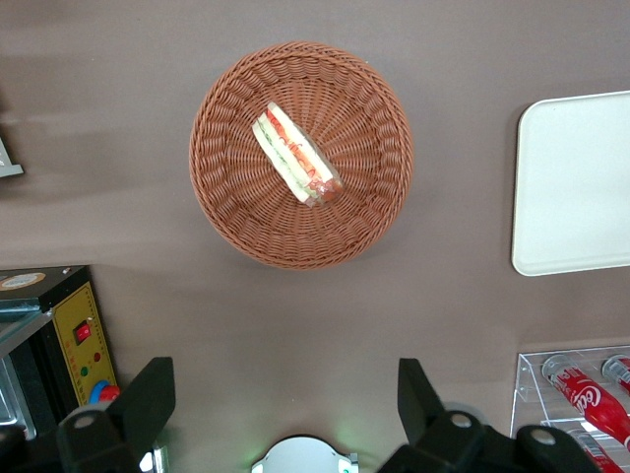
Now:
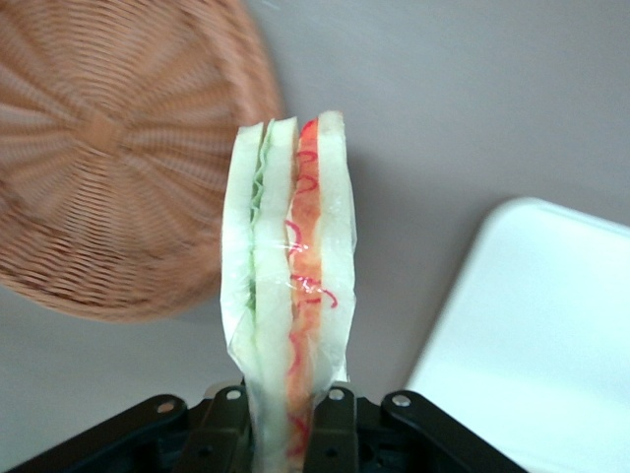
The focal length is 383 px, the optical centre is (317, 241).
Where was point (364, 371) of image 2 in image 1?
[482, 243]
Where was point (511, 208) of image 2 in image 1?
[527, 110]
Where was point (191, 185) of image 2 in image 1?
[353, 171]
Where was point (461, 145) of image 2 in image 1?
[486, 89]
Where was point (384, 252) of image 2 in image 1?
[467, 165]
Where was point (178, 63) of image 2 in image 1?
[330, 109]
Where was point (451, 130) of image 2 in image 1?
[478, 84]
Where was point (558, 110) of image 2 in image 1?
[530, 50]
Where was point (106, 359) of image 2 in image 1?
[325, 305]
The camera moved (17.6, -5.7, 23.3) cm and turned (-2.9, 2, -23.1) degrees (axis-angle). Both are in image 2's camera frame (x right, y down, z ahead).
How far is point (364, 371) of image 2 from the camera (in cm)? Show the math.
In image 1: (482, 243)
Lens distortion: small
With the camera's turn undone = (482, 243) rotated by (2.9, -2, 23.1) degrees = (456, 285)
Shift in x = 456 - 364 = 92 px
Pixels from centre = 456 - 317 = 139 px
Depth = (focal length * move right - pixels from centre * move ahead) / shift = (383 * 17.6 - 139 * 23.3) / 92 = (6740.8 - 3238.7) / 92 = 3502.1 / 92 = 38.1 cm
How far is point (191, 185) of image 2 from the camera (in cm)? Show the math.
In image 1: (353, 171)
Lens distortion: small
With the camera's turn undone = (353, 171) rotated by (2.9, -2, 23.1) degrees = (369, 169)
Shift in x = 369 - 191 = 178 px
Pixels from centre = 369 - 317 = 52 px
Depth = (focal length * move right - pixels from centre * move ahead) / shift = (383 * 17.6 - 52 * 23.3) / 178 = (6740.8 - 1211.6) / 178 = 5529.2 / 178 = 31.1 cm
